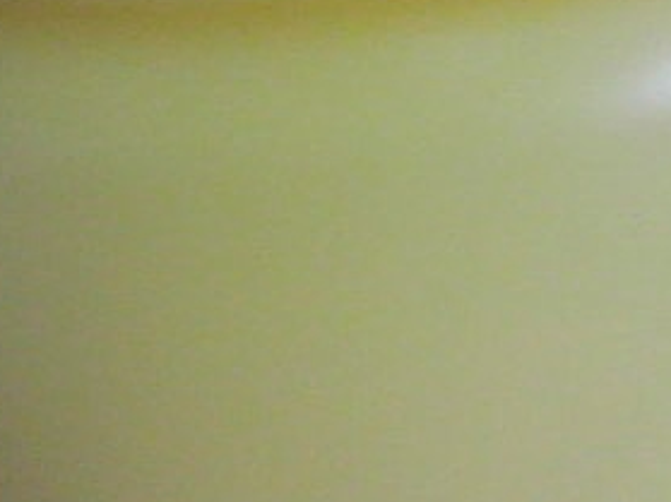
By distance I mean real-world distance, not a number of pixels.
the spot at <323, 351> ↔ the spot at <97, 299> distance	1 centimeter.
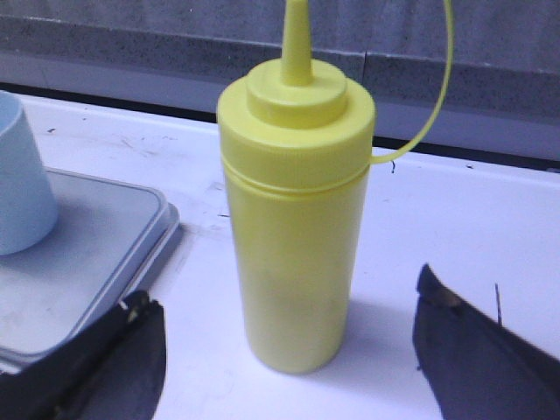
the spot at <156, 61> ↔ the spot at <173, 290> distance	24 centimeters.
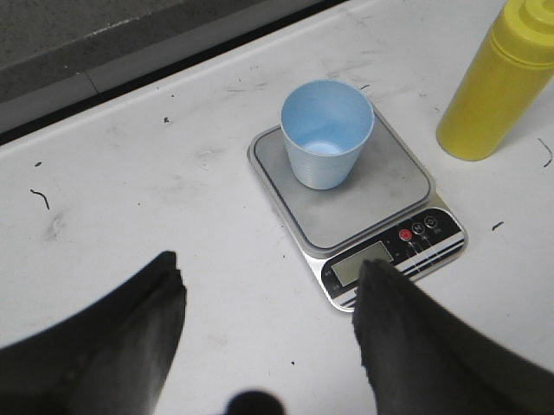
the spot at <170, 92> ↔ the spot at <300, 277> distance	27 centimeters.
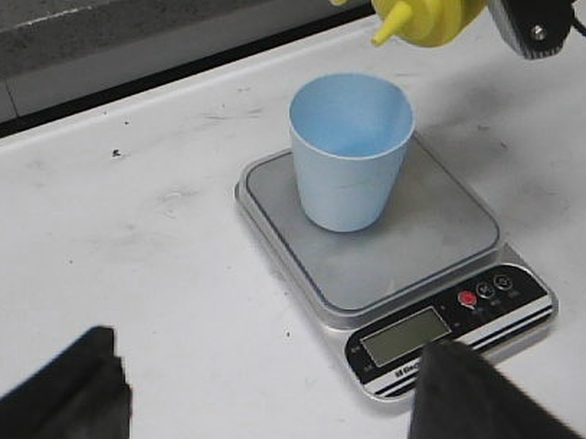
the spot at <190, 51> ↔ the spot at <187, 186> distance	14 centimeters.
